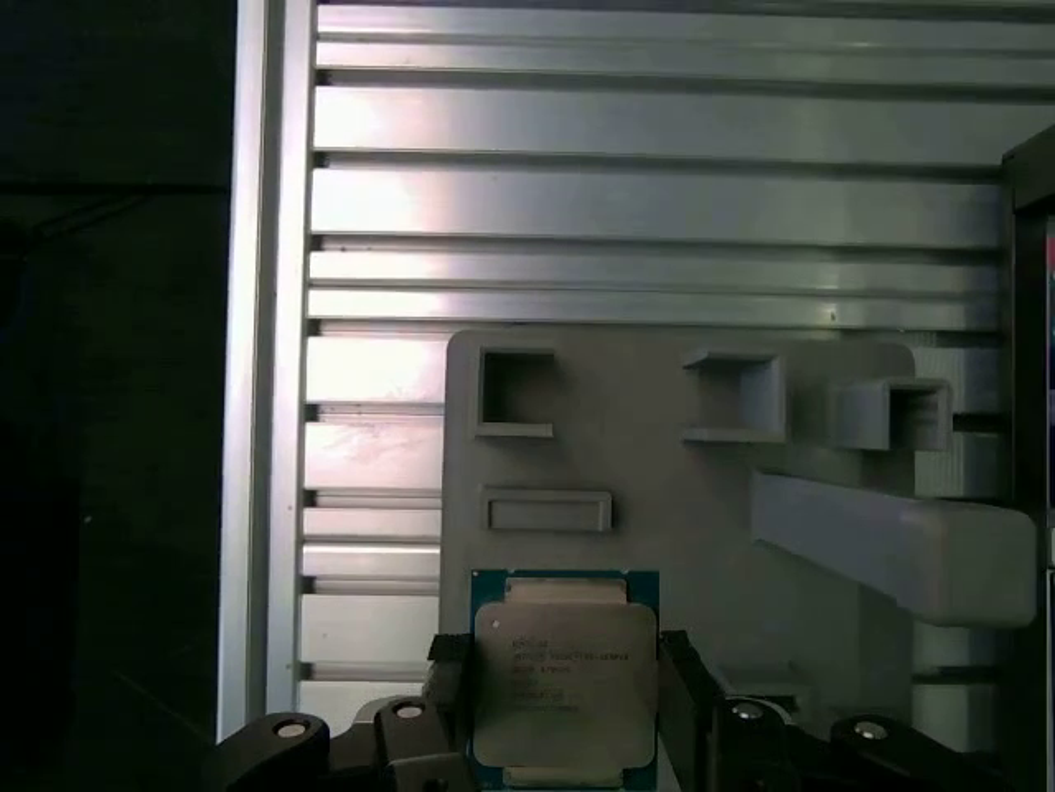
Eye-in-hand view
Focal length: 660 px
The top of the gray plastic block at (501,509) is 1.9 cm above the table.
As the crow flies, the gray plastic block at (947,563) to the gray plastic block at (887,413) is 11.6 cm.
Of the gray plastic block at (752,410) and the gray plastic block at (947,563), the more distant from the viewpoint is the gray plastic block at (752,410).
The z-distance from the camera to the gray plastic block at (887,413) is 26.1 cm.
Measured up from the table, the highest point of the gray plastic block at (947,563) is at 14.7 cm.
